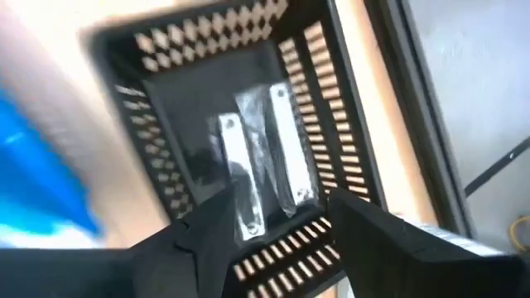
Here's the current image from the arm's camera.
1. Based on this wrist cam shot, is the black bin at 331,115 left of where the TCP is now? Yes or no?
no
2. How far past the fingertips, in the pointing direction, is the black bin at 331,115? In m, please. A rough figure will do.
0.06 metres
